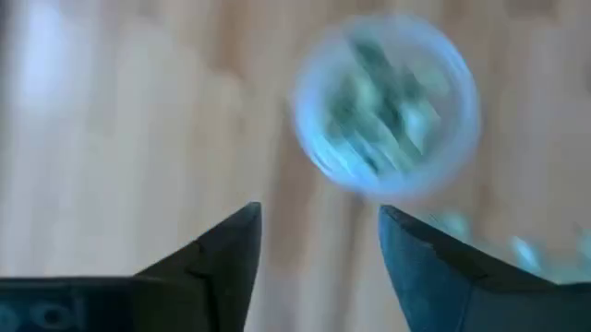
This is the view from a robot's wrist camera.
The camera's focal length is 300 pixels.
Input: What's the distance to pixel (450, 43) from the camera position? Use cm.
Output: 26.1 cm
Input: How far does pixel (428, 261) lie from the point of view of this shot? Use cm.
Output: 7.6 cm
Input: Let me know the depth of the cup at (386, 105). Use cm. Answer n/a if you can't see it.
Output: 26.5 cm
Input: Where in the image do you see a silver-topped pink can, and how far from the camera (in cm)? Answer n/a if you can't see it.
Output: n/a
